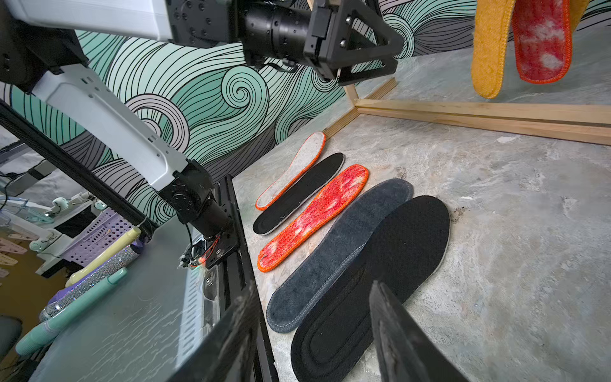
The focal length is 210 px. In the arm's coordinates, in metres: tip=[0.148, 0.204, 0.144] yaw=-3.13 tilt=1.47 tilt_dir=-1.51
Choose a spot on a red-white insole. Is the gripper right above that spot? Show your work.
Red-white insole: at (542, 43)
Where the gripper would land: below the picture
Gap right in the picture ≈ 0.312 m
Gap up in the picture ≈ 0.286 m
Picture right, in the arm's axes = (cos(yaw), sin(yaw)) = (cos(-3.13), sin(-3.13)) = (-1.000, -0.012)
Picture up, in the arm's axes = (-sin(yaw), cos(yaw)) = (0.012, -1.000)
Move = gap right × picture right + gap up × picture up = 0.312 × (-1.000, -0.012) + 0.286 × (0.012, -1.000) = (-0.309, -0.290) m
Target = tip + move = (0.148, 0.204) + (-0.309, -0.290) = (-0.161, -0.086) m
Length of the move = √((-0.309)² + (-0.290)²) = 0.424 m
Lined up (within 0.02 m)? 0.424 ≥ 0.02, so no
